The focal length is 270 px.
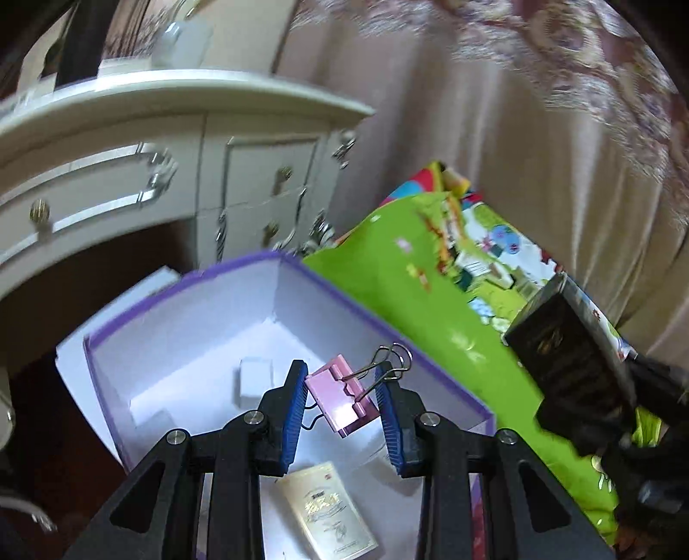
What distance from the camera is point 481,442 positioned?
0.223 feet

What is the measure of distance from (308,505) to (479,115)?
844 millimetres

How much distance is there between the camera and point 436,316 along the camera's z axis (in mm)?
287

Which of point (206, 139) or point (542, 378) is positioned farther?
point (206, 139)

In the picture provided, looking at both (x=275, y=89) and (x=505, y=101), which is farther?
(x=505, y=101)

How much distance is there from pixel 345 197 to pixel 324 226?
185 mm

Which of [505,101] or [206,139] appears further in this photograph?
[505,101]

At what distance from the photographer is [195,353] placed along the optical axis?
0.909 feet

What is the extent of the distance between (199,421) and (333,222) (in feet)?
2.198

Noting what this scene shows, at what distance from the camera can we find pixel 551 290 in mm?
83

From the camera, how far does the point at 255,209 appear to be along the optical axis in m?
0.404

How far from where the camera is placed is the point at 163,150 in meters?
0.230

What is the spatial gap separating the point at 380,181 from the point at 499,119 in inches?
16.20

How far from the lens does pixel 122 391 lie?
0.641ft

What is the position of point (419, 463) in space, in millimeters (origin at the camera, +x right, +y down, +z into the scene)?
(24, 50, 65)

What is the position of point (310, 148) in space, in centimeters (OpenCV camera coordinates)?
(-5.4, -27.3, 43.1)

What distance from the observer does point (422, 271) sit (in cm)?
32.5

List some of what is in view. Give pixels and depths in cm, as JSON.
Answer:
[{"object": "black box", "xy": [564, 357], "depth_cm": 7.7}, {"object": "small white cube", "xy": [256, 381], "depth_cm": 25.2}, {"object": "open purple-rimmed white box", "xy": [267, 302], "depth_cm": 34.0}, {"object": "white dresser", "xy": [172, 142], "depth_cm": 23.1}, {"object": "cream packet", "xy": [329, 523], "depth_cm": 15.7}, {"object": "pink binder clip", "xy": [337, 398], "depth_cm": 10.4}]
